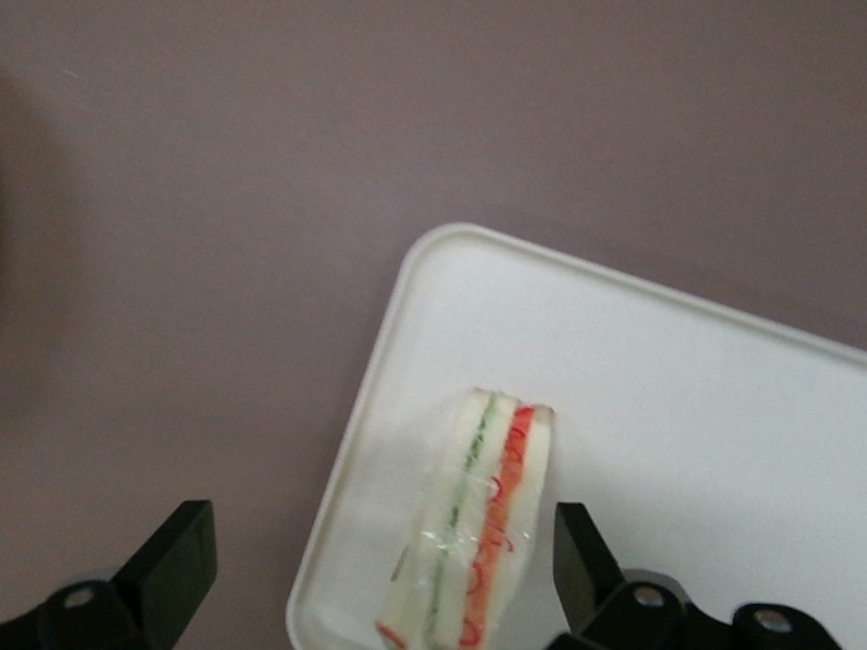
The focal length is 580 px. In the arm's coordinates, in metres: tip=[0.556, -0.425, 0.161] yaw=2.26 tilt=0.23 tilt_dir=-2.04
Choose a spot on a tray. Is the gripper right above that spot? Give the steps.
Tray: pixel (669, 407)
Spot straight below the gripper: (436, 430)
Gap right in the picture ≈ 0.127 m
Gap up in the picture ≈ 0.012 m
Picture right, in the arm's axes = (cos(yaw), sin(yaw)) = (cos(2.26), sin(2.26)) = (-0.636, 0.772)
Picture up, in the arm's axes = (-sin(yaw), cos(yaw)) = (-0.772, -0.636)
Move = gap right × picture right + gap up × picture up = 0.127 × (-0.636, 0.772) + 0.012 × (-0.772, -0.636) = (-0.090, 0.090) m
Goal = tip + move = (0.556, -0.425) + (-0.090, 0.090) = (0.466, -0.335) m
Distance to move = √((-0.090)² + 0.090²) = 0.127 m
Lined up (within 0.02 m)? 0.127 ≥ 0.02, so no
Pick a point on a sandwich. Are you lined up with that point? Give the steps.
Sandwich: pixel (473, 540)
Spot straight below the gripper: (436, 430)
Gap right in the picture ≈ 0.021 m
Gap up in the picture ≈ -0.043 m
Picture right, in the arm's axes = (cos(yaw), sin(yaw)) = (cos(2.26), sin(2.26)) = (-0.636, 0.772)
Picture up, in the arm's axes = (-sin(yaw), cos(yaw)) = (-0.772, -0.636)
Move = gap right × picture right + gap up × picture up = 0.021 × (-0.636, 0.772) + (-0.043) × (-0.772, -0.636) = (0.020, 0.044) m
Goal = tip + move = (0.556, -0.425) + (0.020, 0.044) = (0.576, -0.381) m
Distance to move = √(0.020² + 0.044²) = 0.048 m
Lined up (within 0.02 m)? 0.048 ≥ 0.02, so no
